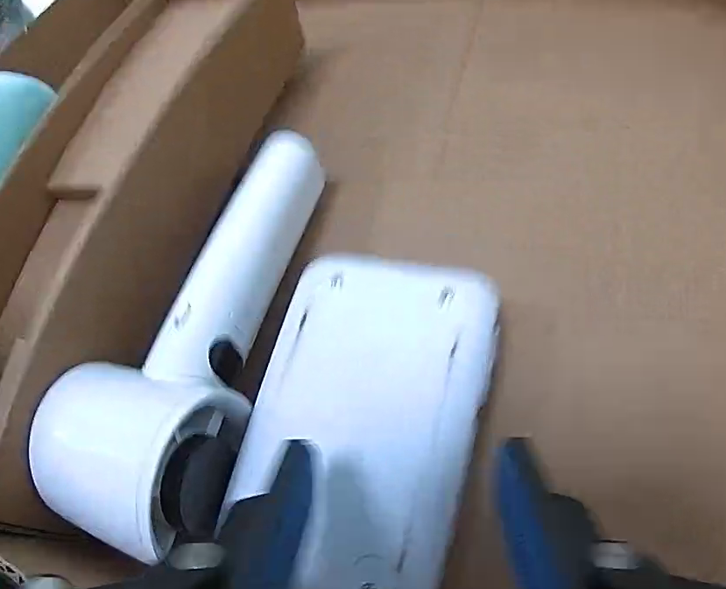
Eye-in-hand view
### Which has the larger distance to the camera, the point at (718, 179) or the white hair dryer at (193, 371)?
The point at (718, 179).

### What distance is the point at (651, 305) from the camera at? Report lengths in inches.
6.9 inches.

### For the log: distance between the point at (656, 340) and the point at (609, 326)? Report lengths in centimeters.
1.8 centimeters.

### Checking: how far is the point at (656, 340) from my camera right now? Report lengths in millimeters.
168 millimeters.

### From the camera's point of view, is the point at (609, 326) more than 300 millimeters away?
No.

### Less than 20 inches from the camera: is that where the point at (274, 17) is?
Yes.

